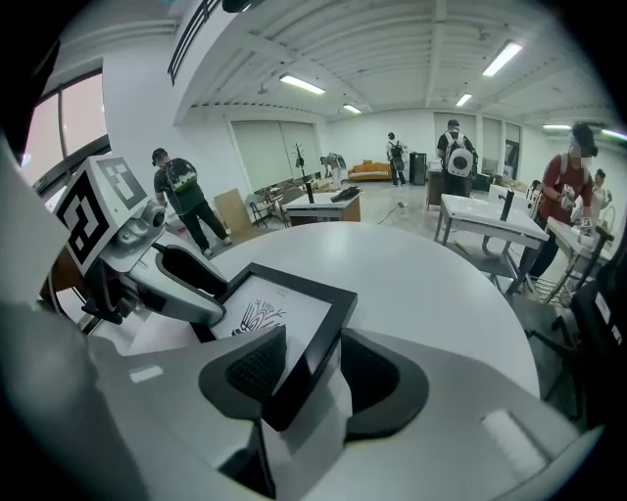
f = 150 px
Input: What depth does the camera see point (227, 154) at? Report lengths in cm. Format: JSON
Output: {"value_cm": 253.2}
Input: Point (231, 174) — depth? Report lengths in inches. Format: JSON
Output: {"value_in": 108.4}
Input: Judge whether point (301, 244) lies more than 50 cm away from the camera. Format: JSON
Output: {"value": false}
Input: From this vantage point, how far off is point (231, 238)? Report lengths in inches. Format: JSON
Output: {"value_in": 108.4}
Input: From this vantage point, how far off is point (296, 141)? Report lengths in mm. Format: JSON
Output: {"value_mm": 4003}
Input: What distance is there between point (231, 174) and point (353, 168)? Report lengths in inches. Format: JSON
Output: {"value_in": 171.4}
